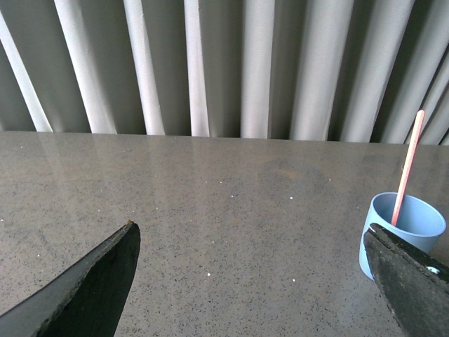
What's the distance between the gripper's fingertips and the blue cup at column 419, row 225? Reply in plain English. -> roughly 34.5cm
